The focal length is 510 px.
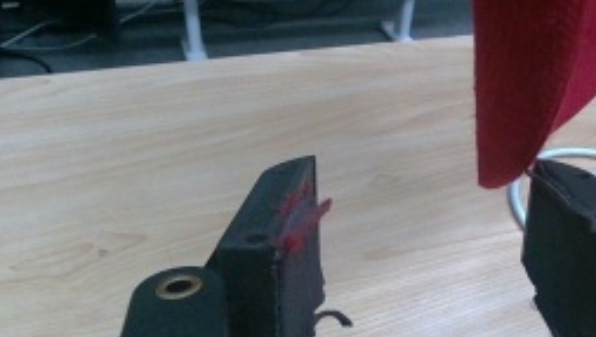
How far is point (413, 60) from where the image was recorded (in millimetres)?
473

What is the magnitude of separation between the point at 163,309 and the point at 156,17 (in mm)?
2033

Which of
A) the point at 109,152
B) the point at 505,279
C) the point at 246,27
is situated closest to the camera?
the point at 505,279

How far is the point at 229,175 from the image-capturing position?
331mm

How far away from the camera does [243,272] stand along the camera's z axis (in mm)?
75

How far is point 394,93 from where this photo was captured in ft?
1.381

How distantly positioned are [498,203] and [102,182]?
0.798ft

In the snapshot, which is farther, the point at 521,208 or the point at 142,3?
the point at 142,3

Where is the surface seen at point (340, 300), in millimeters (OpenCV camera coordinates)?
(22, 66, 255)

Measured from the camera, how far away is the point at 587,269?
75mm

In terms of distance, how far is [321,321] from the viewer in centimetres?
24.5

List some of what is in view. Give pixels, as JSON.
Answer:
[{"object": "cap", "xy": [554, 31]}]

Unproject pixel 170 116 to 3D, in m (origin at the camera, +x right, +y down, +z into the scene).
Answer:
(-0.088, -0.037, 0.382)

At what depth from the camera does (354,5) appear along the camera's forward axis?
2123 mm

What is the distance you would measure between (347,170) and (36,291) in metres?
0.183

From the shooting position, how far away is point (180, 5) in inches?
78.98

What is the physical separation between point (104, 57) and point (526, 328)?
1.692 metres

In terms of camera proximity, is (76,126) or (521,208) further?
(76,126)
